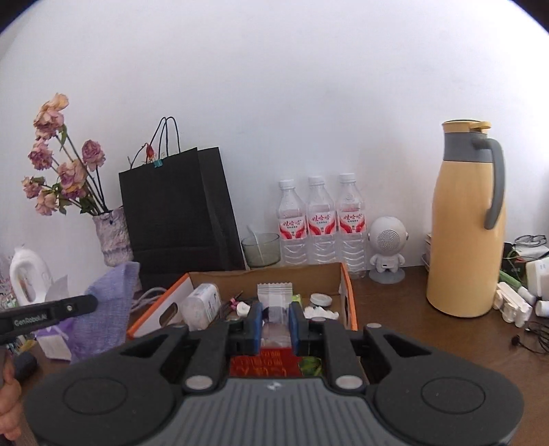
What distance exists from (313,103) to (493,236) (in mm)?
433

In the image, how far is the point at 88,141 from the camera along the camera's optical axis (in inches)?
17.27

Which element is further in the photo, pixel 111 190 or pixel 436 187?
pixel 111 190

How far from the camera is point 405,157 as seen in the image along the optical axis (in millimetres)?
480

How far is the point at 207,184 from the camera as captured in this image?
19.18 inches

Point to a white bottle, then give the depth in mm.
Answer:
[202,305], 431 mm

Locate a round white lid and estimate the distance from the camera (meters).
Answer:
(321, 299), 0.455 meters

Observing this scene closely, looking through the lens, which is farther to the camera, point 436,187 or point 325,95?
point 325,95

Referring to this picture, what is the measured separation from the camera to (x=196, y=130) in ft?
1.817

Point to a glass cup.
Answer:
[261,249]

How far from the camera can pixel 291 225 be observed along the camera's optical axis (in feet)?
1.732

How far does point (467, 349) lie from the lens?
0.884ft

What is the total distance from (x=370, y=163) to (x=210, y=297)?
0.427m

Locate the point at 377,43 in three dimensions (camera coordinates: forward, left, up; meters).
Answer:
(0.398, -0.227, 0.453)

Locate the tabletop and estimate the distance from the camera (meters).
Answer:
[395,309], 0.411 meters

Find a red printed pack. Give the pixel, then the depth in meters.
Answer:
(275, 365), 0.290 meters

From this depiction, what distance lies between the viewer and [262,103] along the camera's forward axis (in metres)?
0.505

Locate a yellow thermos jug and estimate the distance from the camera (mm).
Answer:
[467, 220], 297 mm

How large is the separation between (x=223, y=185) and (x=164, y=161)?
14.5cm

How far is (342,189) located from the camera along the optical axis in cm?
50.2

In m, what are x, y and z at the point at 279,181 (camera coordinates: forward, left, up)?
(0.559, -0.008, 0.147)

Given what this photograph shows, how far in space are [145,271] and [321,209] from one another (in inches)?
17.79

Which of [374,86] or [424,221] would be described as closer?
[374,86]
